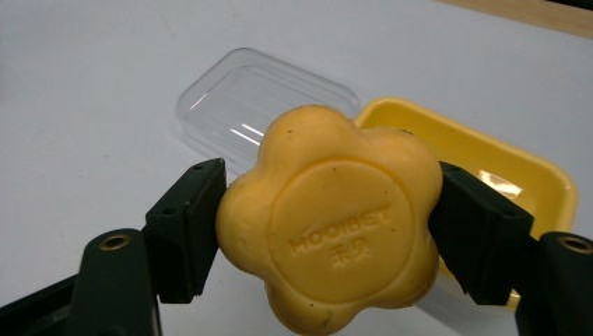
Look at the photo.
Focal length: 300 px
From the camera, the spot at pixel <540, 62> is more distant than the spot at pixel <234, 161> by 4.3 centimetres.
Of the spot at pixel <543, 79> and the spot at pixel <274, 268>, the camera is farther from the spot at pixel <543, 79>.
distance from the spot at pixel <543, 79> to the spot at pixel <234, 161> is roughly 27.1 centimetres
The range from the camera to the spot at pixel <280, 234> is 6.9 centimetres.
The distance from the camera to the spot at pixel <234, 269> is 18.6 centimetres.
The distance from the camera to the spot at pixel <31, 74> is 29.4 centimetres.
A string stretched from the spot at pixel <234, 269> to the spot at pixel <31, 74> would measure 28.9 centimetres.
